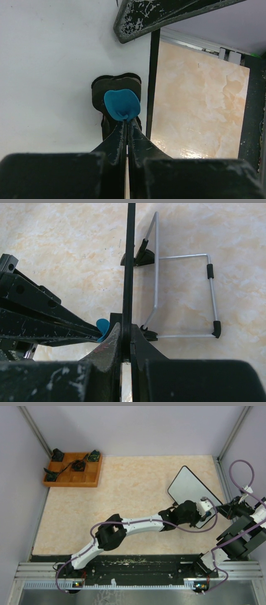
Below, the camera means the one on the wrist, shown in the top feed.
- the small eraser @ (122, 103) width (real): 2.3 cm
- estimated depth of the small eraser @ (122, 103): 12.1 cm
